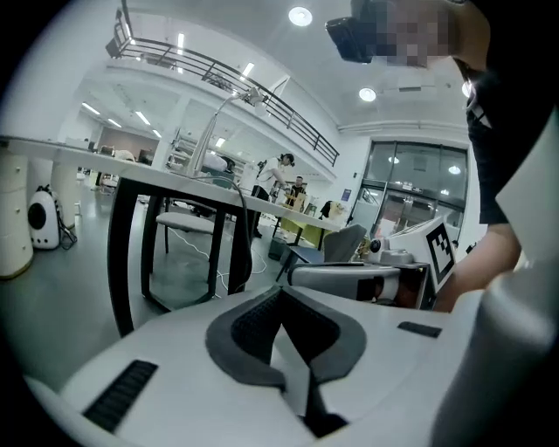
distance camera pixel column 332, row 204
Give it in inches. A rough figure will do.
179 inches
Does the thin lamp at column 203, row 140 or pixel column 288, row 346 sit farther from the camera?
pixel column 288, row 346
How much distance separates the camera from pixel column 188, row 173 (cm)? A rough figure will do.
33 centimetres
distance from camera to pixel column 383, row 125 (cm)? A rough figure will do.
318 centimetres
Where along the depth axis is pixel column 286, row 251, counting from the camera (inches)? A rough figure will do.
67 inches
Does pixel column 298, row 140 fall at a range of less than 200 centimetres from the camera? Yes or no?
no
